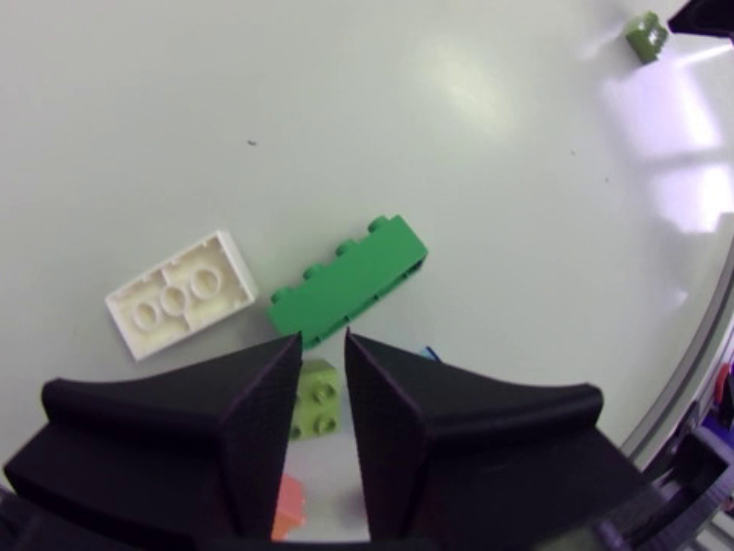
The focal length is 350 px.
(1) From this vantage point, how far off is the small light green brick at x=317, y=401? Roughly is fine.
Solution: 15 cm
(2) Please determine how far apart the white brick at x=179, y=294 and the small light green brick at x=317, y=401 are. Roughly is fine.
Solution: 8 cm
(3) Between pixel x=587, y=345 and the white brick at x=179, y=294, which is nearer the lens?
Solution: the white brick at x=179, y=294
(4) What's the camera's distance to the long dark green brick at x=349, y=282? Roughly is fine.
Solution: 13 cm
